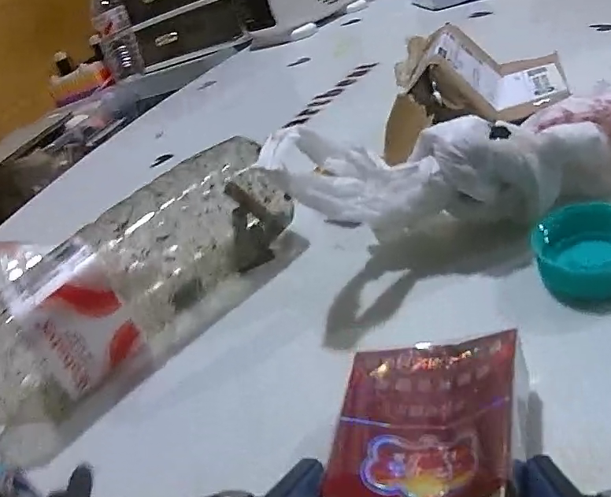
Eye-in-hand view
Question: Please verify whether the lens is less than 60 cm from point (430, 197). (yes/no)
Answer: Yes

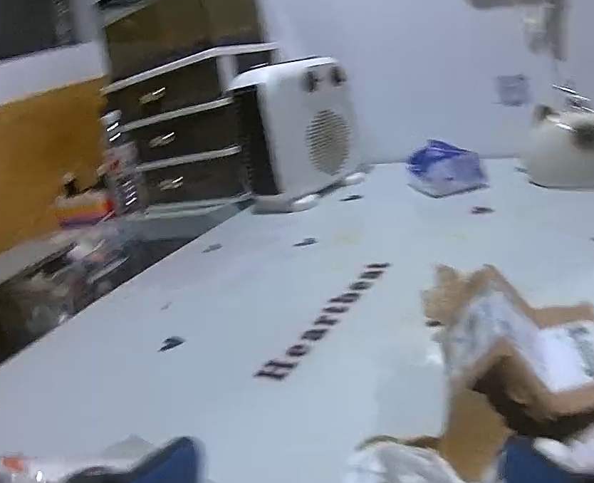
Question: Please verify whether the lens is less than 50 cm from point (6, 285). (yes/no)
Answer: No

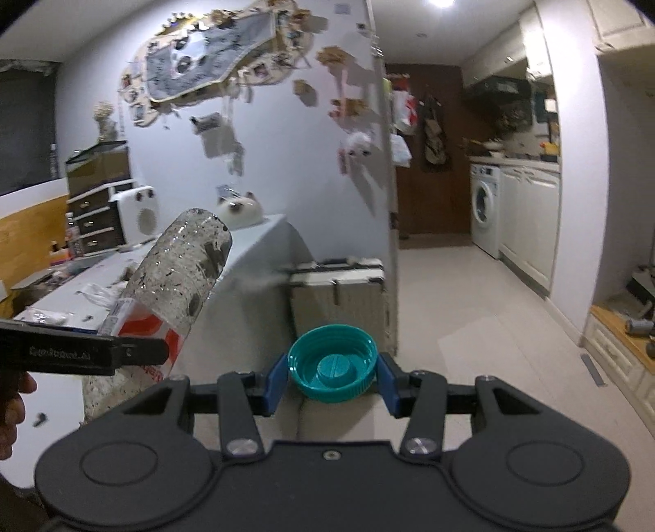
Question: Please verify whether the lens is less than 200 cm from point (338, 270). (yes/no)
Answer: Yes

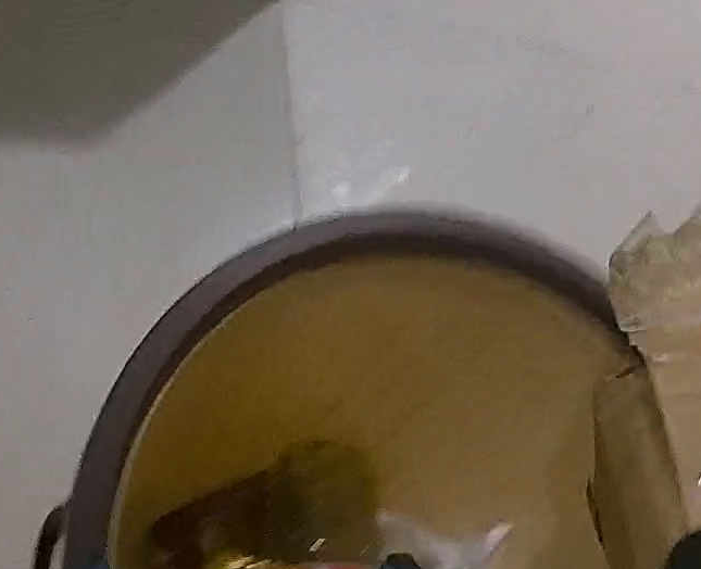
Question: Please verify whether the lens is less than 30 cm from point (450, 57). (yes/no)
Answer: No

